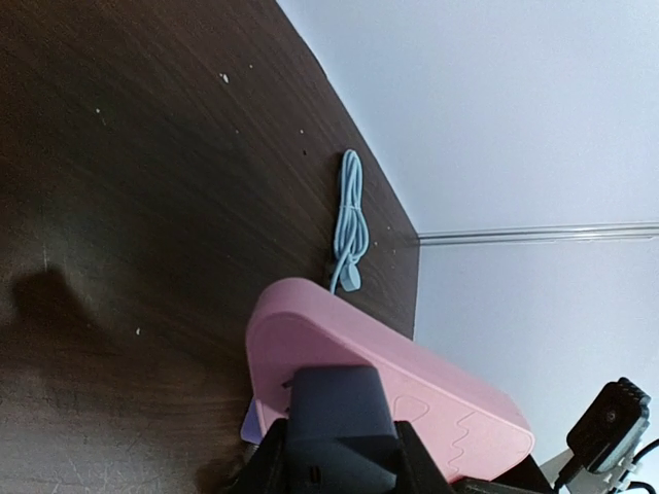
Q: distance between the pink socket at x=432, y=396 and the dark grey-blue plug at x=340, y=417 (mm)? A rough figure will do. 46
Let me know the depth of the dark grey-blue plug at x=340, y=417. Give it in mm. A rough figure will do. 80
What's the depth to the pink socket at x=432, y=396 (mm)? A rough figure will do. 111
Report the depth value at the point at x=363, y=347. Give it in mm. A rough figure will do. 106
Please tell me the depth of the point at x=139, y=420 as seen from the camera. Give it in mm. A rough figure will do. 199
